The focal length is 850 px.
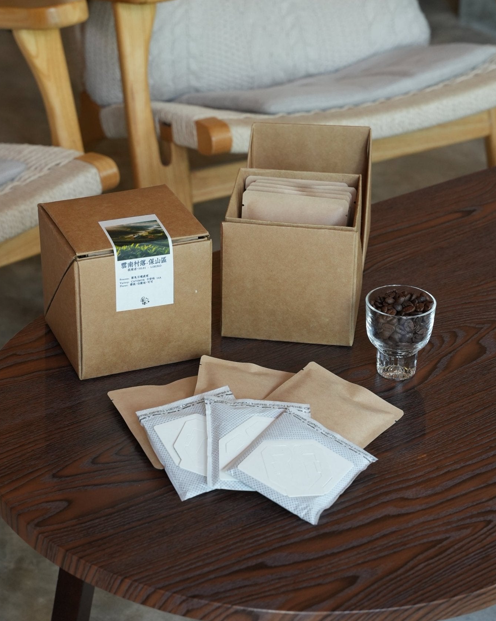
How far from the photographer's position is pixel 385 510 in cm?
65

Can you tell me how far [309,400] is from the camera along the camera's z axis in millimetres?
765

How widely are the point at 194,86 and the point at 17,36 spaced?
1.52 feet

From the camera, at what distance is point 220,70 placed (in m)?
1.84

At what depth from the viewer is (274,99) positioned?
1.62m

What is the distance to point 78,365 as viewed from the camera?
0.80 metres

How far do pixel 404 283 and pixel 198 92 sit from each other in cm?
100

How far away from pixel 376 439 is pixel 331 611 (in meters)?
0.20

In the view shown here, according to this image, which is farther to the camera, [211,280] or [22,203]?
[22,203]

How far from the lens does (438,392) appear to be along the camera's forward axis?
80 cm

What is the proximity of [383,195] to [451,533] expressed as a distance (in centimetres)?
166

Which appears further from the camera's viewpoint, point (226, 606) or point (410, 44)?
point (410, 44)

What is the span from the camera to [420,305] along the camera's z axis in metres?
0.81

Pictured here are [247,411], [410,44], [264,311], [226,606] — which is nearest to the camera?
[226,606]

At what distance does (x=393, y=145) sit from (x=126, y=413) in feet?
3.65

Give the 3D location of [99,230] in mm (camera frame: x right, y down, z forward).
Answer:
(-138, -74, 791)

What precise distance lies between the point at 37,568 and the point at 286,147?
64 centimetres

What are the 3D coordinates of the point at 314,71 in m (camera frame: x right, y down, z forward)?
(0.15, -0.54, 1.93)

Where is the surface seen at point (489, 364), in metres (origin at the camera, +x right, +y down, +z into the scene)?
(0.24, 0.05, 0.84)

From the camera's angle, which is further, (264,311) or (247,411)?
(264,311)

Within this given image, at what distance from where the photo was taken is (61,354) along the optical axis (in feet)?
2.78

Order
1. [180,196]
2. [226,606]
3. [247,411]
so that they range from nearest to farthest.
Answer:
[226,606] < [247,411] < [180,196]

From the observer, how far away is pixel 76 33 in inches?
73.3
